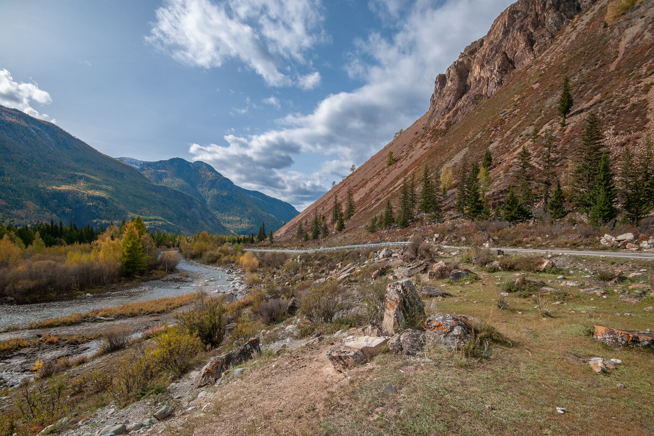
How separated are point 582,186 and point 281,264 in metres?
39.9

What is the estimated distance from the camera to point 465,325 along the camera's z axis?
614 cm

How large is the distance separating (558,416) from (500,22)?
105824mm

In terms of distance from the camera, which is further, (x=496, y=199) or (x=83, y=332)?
(x=496, y=199)

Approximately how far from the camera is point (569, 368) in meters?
4.70

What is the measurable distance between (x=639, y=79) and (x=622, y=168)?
22994 millimetres

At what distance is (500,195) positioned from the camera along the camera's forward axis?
123ft

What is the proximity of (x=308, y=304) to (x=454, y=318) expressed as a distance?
708 cm

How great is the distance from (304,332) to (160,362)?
568cm

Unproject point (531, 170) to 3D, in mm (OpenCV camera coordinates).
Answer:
(30851, -7107, 37406)

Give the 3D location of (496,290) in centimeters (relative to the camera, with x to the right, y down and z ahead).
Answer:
(715, 307, 1048)

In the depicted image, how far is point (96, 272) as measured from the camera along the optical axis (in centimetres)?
3594

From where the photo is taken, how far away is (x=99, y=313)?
23.9 meters

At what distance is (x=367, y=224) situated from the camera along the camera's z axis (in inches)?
2293

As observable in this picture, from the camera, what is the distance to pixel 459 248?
2028cm

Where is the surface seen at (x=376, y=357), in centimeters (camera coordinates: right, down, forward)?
(119, 334, 592)

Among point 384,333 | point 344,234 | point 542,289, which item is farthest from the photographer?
point 344,234

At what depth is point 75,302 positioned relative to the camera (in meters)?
29.0

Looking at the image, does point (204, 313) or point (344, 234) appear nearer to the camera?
point (204, 313)

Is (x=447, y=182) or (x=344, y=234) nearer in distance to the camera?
(x=447, y=182)

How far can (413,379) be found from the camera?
4.79 meters

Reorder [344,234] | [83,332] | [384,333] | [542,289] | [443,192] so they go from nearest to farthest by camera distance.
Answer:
[384,333] < [542,289] < [83,332] < [443,192] < [344,234]

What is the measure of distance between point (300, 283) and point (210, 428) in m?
19.0
